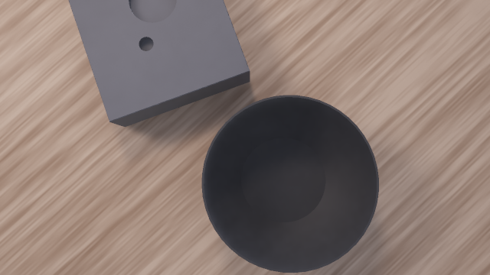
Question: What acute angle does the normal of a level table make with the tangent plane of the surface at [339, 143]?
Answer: about 31 degrees

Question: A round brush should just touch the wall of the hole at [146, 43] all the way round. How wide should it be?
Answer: about 1.0 centimeters

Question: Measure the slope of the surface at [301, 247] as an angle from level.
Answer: about 60 degrees

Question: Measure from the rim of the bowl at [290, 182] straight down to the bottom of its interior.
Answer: about 4.6 centimeters

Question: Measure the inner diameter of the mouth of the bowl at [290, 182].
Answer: about 10.8 centimeters

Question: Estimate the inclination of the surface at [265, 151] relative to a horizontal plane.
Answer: about 0 degrees

